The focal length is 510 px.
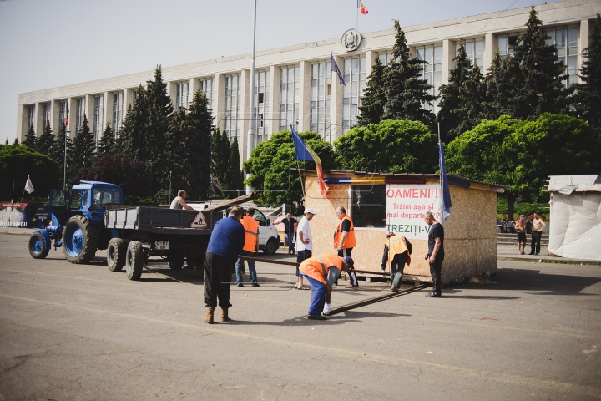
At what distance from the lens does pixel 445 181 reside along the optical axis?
12664 millimetres

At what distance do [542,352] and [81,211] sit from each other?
1532 centimetres

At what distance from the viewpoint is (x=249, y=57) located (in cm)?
7769

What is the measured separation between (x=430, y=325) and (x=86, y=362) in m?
5.20

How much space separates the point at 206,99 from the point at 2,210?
26.2 metres

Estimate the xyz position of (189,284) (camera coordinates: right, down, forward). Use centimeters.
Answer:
(-281, 213, 1288)

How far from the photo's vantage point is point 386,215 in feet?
46.5

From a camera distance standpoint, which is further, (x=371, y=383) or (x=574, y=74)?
(x=574, y=74)

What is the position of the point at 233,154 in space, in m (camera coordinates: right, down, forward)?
(-9.28, -6.40, 70.12)

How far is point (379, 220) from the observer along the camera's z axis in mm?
14359

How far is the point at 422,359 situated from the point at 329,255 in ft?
9.61

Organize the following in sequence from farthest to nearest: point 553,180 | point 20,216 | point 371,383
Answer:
point 20,216 > point 553,180 > point 371,383

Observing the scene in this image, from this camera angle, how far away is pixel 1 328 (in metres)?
7.11

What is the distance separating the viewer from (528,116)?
4281 centimetres

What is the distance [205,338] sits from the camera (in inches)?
274

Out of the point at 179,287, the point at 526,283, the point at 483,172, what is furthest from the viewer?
the point at 483,172

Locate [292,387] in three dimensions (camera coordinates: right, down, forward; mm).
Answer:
(-78, 1847, 5027)

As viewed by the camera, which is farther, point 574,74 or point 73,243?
point 574,74

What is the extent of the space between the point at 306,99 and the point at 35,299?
2567 inches

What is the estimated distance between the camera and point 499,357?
634 cm

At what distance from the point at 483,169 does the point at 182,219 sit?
3193 centimetres

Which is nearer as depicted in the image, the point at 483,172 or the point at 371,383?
the point at 371,383

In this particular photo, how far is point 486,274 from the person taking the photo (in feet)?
50.5
